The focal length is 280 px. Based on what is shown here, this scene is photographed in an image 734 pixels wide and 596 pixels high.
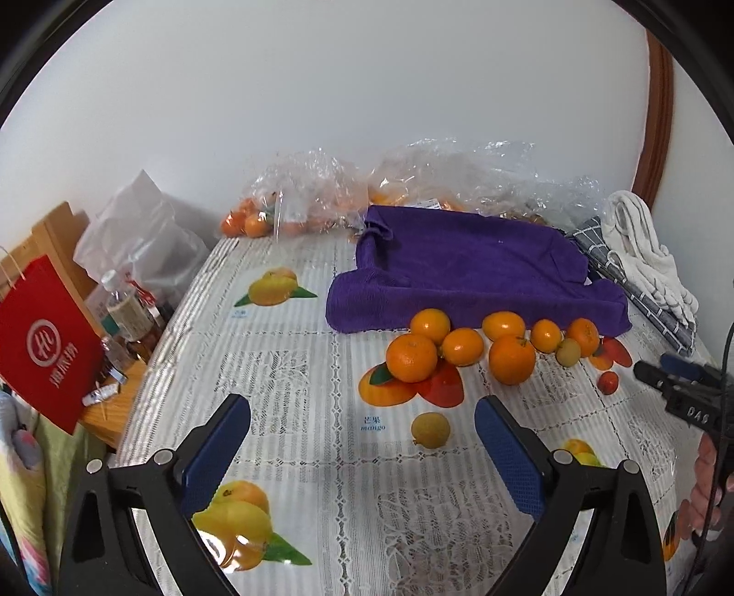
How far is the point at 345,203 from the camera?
1.218ft

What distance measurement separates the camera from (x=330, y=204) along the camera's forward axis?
366mm

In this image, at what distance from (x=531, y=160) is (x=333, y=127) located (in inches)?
13.44

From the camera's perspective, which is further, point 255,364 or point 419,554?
point 255,364

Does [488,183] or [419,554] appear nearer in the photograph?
[419,554]

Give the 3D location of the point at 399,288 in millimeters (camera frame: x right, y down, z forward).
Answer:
(31, -25, 242)

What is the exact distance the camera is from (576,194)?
351 mm

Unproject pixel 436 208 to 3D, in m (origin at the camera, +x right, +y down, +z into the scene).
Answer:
(0.113, -0.166, 0.402)

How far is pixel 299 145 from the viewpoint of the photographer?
0.412 m

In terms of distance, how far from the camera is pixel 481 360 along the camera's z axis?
0.760 ft

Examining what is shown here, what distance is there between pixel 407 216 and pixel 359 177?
0.317ft

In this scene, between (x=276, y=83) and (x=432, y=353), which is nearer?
(x=432, y=353)

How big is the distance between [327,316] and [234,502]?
17.0 cm

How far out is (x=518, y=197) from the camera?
0.400 metres

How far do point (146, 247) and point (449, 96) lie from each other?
557mm

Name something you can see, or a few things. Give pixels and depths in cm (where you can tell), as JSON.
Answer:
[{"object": "purple towel", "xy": [468, 266], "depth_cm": 33.3}, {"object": "yellow-green fruit", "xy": [430, 429], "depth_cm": 16.8}, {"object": "red paper bag", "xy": [39, 339]}]

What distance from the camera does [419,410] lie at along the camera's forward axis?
197 millimetres

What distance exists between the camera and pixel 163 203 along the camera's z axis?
1.134 feet
